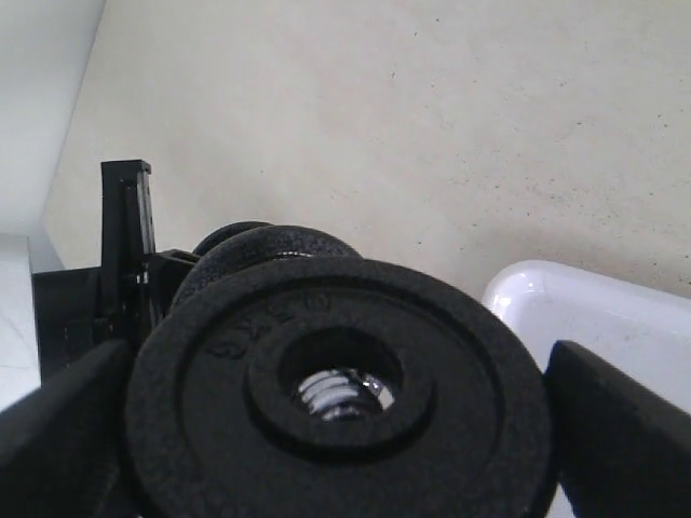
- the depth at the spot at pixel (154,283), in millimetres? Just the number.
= 273
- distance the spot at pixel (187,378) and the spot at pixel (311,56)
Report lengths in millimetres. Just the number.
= 360
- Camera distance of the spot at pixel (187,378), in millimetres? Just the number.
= 91
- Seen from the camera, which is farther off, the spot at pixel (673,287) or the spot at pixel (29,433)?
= spot at pixel (673,287)
